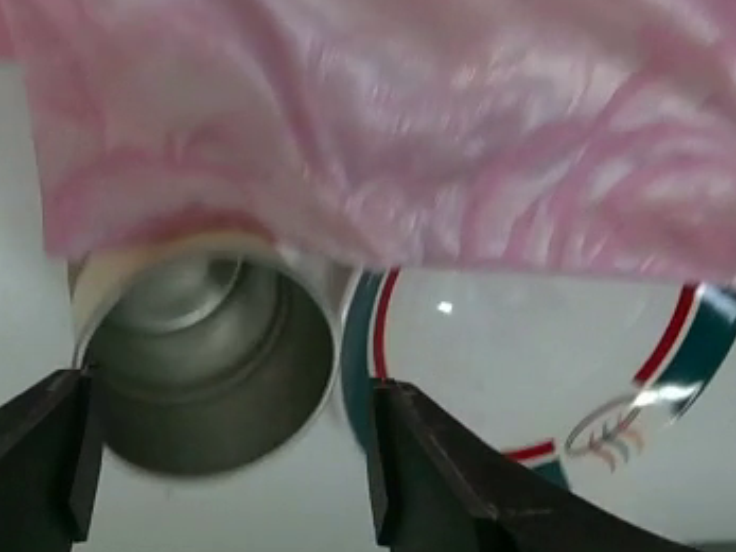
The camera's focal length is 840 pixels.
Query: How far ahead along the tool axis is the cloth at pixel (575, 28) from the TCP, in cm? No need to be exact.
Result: 18
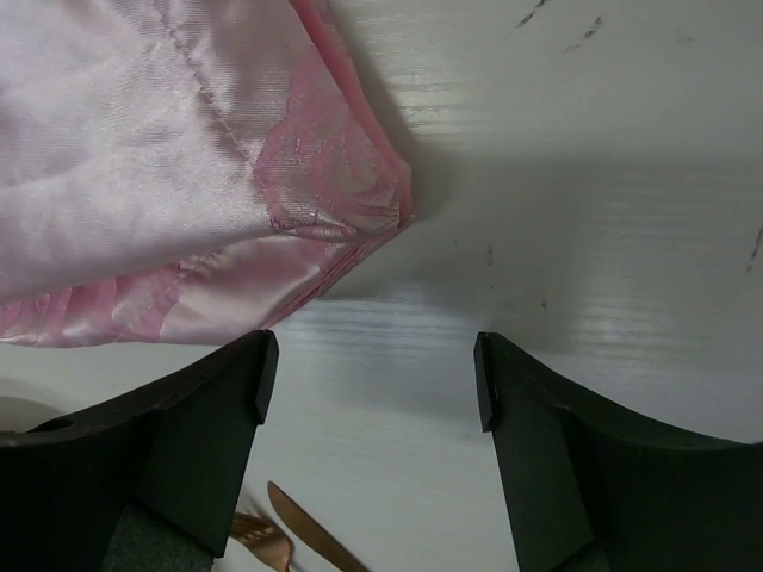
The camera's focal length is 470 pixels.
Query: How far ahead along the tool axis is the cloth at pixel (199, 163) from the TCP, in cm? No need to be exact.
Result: 2
